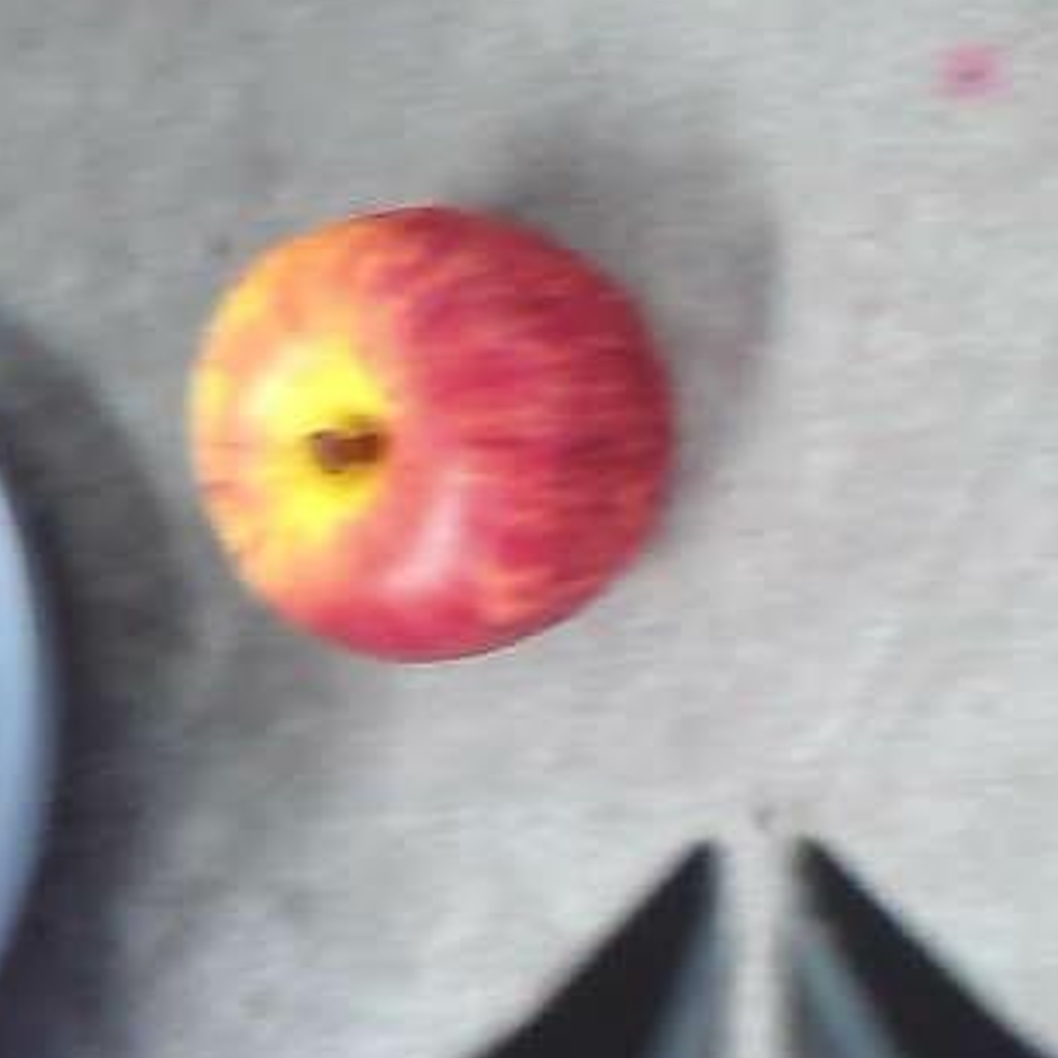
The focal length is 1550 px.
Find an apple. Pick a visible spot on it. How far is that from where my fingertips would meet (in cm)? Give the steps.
Where the fingertips would meet: at (762, 876), depth ≈ 13.4 cm
Apple: at (433, 416), depth ≈ 23.0 cm
Ahead = object depth - fingertip depth = 23.0 - 13.4 = 9.6 cm
Right of the fingertips ≈ -4.9 cm
Down from the fingertips ≈ -5.0 cm
Straight-line distance = √(ahead² + right² + down²) = √(9.6² + (-4.9)² + (-5.0)²) = 11.9 cm
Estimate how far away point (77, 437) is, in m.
0.342
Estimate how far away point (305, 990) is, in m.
0.321
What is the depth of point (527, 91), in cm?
29.9
